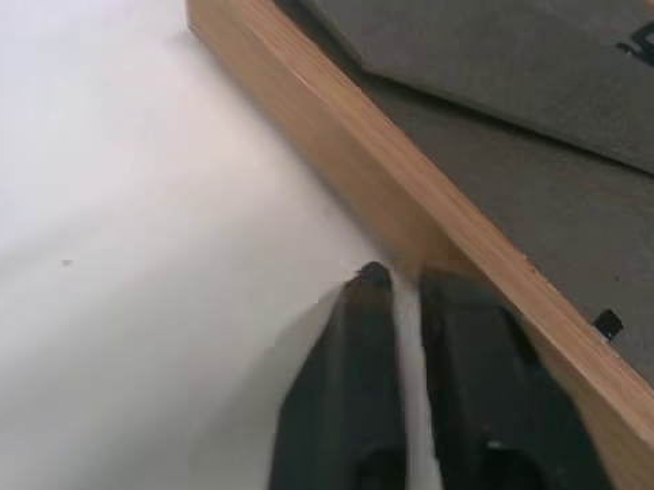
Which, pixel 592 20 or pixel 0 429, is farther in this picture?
pixel 592 20

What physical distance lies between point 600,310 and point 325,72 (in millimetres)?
71

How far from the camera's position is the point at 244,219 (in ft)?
0.381

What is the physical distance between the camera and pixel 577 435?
0.062 metres

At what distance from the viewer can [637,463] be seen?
3.43 inches

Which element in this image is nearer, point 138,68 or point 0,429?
point 0,429

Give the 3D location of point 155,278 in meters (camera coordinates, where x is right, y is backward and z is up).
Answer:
(-0.033, -0.106, -0.006)

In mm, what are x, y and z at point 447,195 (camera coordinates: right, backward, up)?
(23, -100, 9)

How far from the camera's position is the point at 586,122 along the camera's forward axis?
11.6cm

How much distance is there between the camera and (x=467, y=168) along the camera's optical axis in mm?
105

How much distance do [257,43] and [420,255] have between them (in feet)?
0.182

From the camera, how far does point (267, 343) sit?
0.104 m

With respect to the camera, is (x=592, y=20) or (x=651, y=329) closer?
(x=651, y=329)

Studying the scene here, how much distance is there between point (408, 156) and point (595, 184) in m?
0.043

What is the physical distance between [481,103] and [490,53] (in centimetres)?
1.6

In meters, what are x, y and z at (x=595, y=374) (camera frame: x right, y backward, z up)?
(0.046, -0.089, -0.022)

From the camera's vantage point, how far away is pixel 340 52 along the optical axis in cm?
11.2

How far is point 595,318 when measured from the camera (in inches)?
3.74

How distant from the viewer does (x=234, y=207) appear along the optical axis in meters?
0.117

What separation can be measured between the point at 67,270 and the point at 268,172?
46 millimetres

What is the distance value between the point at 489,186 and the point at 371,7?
4.6 cm
